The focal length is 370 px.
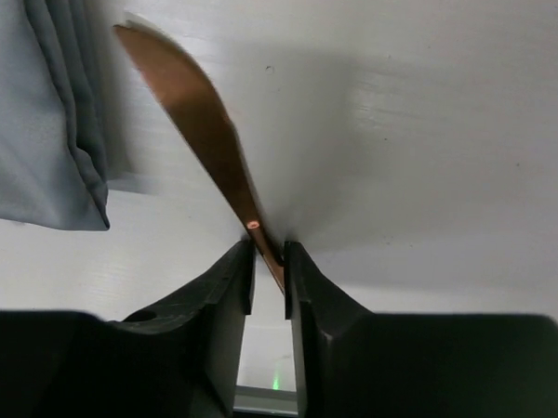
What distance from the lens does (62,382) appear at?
0.030 metres

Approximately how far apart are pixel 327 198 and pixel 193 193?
0.047 metres

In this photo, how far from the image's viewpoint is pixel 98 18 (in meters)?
0.086

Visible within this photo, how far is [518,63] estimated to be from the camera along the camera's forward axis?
0.088 meters

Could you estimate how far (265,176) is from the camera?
0.120 metres

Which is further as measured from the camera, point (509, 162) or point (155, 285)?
point (155, 285)

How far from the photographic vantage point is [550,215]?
0.127 metres

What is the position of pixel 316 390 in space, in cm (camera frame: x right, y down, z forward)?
(0.5, 2.3, 4.7)

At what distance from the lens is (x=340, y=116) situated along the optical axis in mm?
102

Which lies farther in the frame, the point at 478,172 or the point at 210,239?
the point at 210,239

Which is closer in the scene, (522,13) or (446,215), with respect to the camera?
(522,13)

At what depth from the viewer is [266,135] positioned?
0.356ft

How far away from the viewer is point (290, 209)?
131 millimetres

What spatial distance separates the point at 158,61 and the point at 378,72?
0.184 feet

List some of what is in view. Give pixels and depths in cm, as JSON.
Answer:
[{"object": "copper knife", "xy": [200, 122], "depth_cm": 10.5}]

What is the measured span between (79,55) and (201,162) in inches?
1.71

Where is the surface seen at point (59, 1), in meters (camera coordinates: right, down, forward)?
(-0.050, -0.047, 0.081)

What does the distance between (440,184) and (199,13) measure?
0.088 metres
